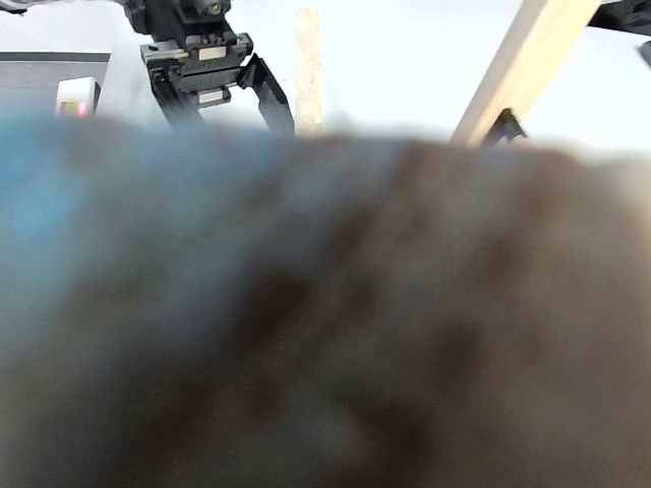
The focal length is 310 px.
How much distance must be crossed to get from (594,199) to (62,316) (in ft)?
0.475

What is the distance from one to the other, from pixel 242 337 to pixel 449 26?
67.7 centimetres

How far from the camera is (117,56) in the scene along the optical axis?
15.80 inches

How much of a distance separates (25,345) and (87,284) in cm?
1.6

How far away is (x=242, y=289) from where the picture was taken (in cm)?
7.0

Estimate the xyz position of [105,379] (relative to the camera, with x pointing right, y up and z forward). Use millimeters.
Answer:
(-35, -19, 51)

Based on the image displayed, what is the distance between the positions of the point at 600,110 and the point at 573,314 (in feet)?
1.994

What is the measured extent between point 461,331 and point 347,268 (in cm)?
3.0

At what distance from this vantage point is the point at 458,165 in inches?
3.96

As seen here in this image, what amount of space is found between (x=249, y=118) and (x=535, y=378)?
39.7 centimetres

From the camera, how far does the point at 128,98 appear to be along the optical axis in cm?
36.9

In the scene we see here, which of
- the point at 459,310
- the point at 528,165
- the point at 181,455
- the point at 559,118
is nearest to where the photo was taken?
the point at 181,455

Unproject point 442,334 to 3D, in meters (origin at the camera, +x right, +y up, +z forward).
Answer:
(0.027, -0.016, 0.067)

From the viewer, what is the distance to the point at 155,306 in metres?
0.062

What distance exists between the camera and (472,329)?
0.068 m

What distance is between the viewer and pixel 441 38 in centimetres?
51.3

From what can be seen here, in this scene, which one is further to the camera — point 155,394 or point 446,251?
point 446,251

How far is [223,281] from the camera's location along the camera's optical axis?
71mm

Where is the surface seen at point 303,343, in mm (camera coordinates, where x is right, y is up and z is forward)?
(-3, -17, 63)

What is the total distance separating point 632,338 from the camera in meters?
0.065

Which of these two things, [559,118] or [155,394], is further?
[559,118]

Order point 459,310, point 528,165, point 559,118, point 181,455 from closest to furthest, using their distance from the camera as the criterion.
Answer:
point 181,455, point 459,310, point 528,165, point 559,118

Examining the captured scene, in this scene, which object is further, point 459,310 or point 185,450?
point 459,310
